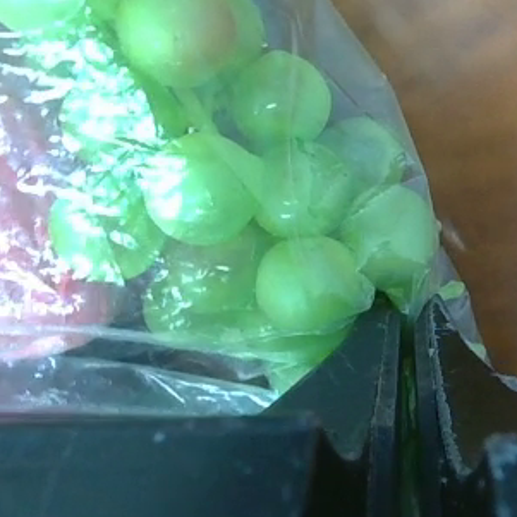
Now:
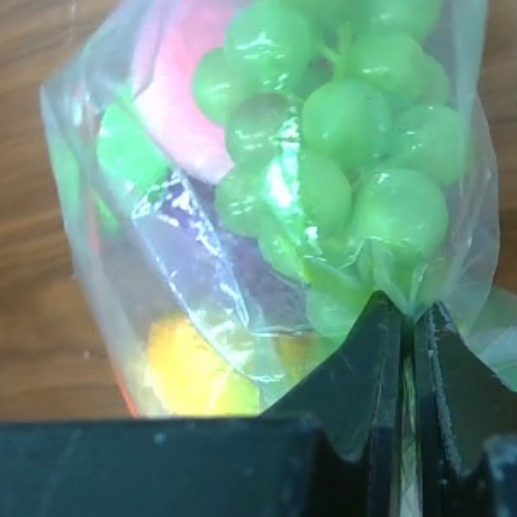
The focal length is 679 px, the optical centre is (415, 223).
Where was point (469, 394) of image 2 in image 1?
on the gripper
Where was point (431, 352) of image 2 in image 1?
on the gripper
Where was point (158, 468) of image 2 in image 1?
on the gripper
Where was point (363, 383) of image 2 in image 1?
on the gripper
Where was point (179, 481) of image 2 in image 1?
on the gripper
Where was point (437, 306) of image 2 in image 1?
on the gripper
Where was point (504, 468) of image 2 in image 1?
on the gripper
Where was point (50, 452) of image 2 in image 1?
on the gripper
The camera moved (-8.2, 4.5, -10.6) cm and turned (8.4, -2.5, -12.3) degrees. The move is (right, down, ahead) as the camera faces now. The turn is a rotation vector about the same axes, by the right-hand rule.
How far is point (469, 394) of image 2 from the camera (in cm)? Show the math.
Same point in image 1: it moves with the camera, so can't triangulate
Depth ≈ 8.8 cm
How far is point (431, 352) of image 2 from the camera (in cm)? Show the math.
Same point in image 1: it moves with the camera, so can't triangulate
Depth ≈ 10.5 cm
